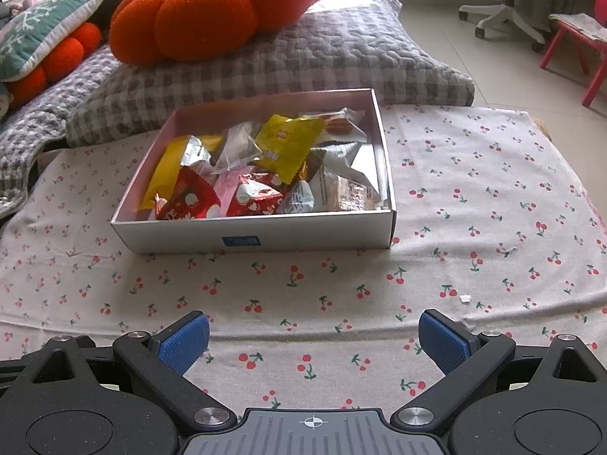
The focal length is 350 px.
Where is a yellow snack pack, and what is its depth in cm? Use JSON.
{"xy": [286, 141], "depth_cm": 30.0}
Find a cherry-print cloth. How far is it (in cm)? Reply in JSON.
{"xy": [498, 223], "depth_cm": 29.3}
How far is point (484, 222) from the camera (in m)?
0.296
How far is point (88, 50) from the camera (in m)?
0.632
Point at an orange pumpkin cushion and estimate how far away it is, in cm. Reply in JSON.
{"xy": [205, 6], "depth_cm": 35.4}
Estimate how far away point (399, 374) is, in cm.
22.1
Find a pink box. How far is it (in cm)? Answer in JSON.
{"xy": [369, 229], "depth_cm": 27.1}
